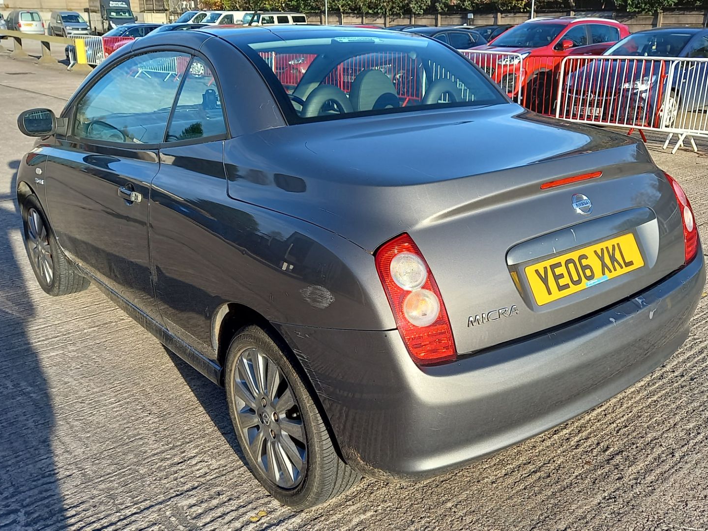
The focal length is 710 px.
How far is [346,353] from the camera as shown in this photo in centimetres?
210

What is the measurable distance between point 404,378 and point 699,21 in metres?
29.8

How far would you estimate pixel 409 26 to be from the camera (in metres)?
28.8

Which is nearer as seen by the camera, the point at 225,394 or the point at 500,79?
the point at 225,394

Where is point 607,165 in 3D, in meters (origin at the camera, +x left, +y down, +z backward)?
(-0.91, -0.36, -2.49)

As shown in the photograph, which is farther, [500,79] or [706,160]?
[500,79]

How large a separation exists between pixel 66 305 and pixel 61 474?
6.49 feet

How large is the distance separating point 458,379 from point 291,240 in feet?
2.22

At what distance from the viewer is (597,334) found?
2266mm

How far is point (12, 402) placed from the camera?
337 cm

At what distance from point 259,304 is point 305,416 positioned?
0.40 metres

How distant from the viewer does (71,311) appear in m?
4.48

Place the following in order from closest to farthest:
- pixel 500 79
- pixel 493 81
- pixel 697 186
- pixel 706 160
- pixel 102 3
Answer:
1. pixel 493 81
2. pixel 697 186
3. pixel 706 160
4. pixel 500 79
5. pixel 102 3

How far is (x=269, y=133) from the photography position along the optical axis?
267cm

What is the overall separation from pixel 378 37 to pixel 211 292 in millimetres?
1677

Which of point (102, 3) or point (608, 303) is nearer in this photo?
point (608, 303)

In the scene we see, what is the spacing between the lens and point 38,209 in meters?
4.52

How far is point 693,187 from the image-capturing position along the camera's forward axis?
284 inches

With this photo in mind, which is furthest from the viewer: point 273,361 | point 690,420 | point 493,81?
point 493,81

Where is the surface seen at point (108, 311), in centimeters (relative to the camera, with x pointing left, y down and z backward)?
(152, 28, -446)

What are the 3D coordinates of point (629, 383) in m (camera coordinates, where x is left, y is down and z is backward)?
(-0.99, 0.42, -2.49)

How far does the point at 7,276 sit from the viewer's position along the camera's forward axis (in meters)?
5.07

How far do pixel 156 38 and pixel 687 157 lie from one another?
299 inches
